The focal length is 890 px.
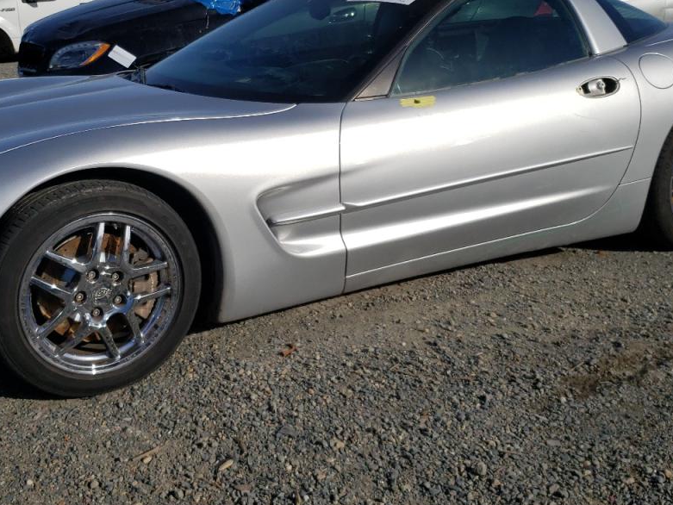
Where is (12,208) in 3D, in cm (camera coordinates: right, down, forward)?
(-103, -14, 275)

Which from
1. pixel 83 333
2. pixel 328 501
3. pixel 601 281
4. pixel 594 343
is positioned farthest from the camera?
pixel 601 281

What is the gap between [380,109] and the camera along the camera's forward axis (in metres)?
3.39

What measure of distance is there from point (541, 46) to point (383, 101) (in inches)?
37.5

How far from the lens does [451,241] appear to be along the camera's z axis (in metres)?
3.62

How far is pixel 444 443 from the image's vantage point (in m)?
2.75

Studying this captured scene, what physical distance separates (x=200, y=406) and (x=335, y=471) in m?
0.58

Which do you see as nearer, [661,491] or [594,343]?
[661,491]

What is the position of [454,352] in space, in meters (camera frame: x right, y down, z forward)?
(0.43, 0.36, 3.37)

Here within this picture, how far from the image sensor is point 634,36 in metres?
4.27

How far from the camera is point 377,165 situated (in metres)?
3.34

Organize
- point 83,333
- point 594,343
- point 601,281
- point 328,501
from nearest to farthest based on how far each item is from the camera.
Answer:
point 328,501
point 83,333
point 594,343
point 601,281

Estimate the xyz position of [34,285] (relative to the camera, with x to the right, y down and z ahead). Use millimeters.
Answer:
(-969, 108, 2814)

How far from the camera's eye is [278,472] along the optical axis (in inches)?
102

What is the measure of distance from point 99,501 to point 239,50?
217 centimetres

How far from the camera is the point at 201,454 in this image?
2.68 metres

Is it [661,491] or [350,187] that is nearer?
[661,491]

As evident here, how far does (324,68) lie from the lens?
141 inches

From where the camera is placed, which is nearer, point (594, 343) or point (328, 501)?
point (328, 501)

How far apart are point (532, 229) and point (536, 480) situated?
151 cm

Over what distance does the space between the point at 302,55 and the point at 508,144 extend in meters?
0.93

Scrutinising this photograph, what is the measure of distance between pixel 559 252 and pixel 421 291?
921mm

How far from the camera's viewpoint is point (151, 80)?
3819mm
